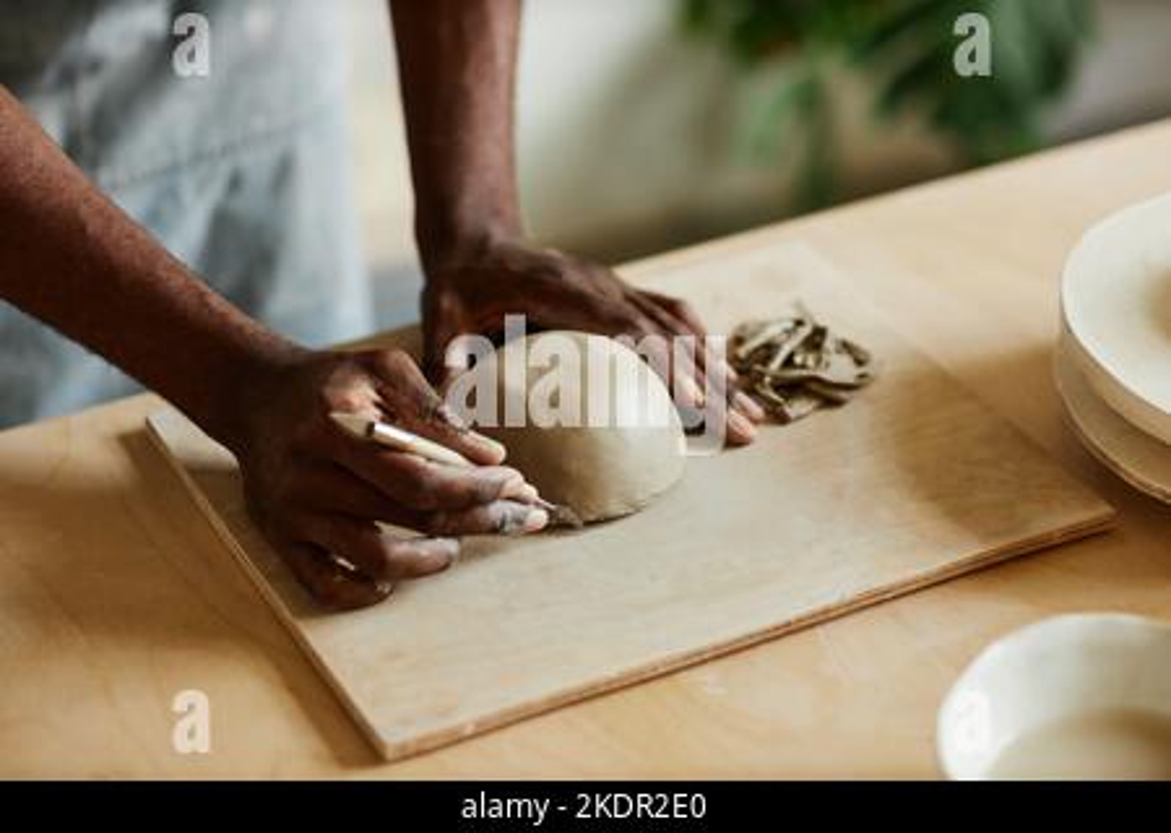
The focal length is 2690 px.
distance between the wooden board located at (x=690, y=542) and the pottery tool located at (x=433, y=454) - 0.5ft.
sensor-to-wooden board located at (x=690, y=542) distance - 4.8ft.
